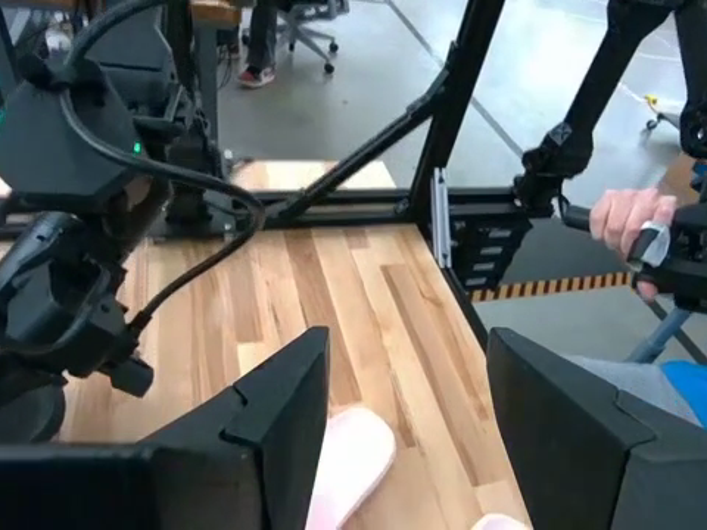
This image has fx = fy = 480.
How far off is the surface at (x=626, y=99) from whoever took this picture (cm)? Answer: 420.6 cm.
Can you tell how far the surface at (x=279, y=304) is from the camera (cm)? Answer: 64.4 cm.
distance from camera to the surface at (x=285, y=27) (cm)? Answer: 342.3 cm.
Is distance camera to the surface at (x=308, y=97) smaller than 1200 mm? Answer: Nope.
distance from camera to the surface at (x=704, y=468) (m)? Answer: 0.045 m.
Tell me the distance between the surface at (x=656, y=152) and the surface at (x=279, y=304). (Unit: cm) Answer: 384.1 cm.
